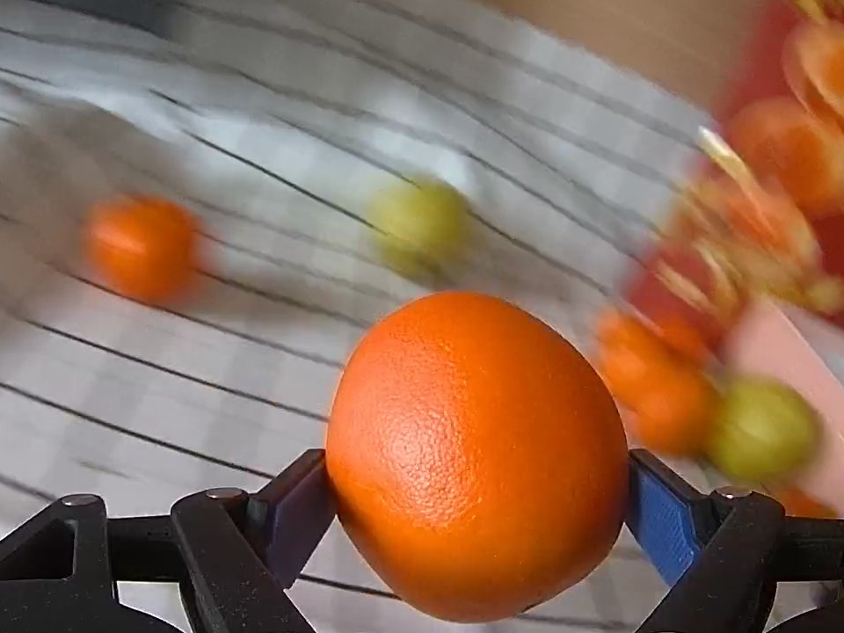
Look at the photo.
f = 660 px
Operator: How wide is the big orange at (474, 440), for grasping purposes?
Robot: About 57 mm.
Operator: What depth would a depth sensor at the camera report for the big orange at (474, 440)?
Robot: About 112 mm.
